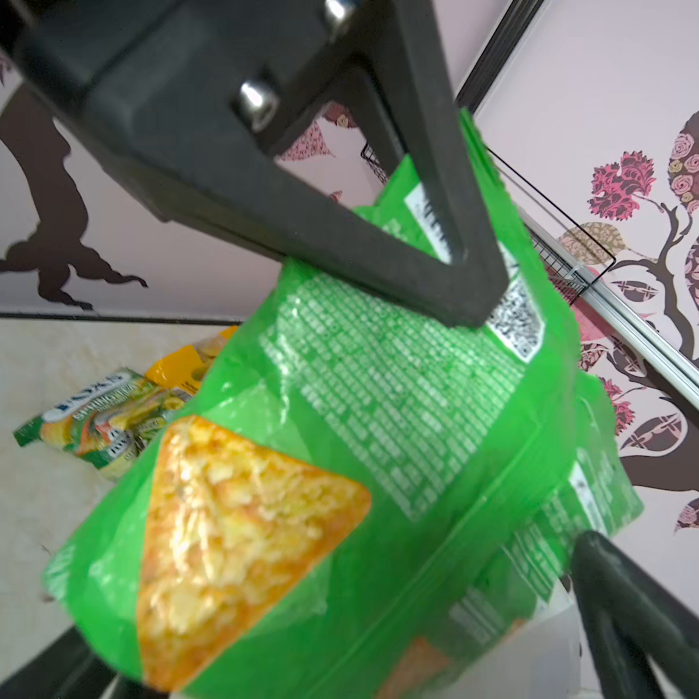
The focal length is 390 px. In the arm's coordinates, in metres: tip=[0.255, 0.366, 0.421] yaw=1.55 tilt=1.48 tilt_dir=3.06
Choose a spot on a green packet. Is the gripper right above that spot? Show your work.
Green packet: pixel (384, 393)
Going straight down, the gripper lands at: (378, 555)
Gap right in the picture ≈ -0.019 m
Gap up in the picture ≈ 0.010 m
Picture right, in the arm's axes = (cos(yaw), sin(yaw)) = (cos(1.55), sin(1.55)) = (0.021, 1.000)
Picture up, in the arm's axes = (-sin(yaw), cos(yaw)) = (-1.000, 0.021)
Move = gap right × picture right + gap up × picture up = -0.019 × (0.021, 1.000) + 0.010 × (-1.000, 0.021) = (-0.010, -0.019) m
Target = tip + move = (0.255, 0.366) + (-0.010, -0.019) = (0.245, 0.347) m
Length of the move = √((-0.010)² + (-0.019)²) = 0.021 m
Lined up (within 0.02 m)? 0.021 ≥ 0.02, so no
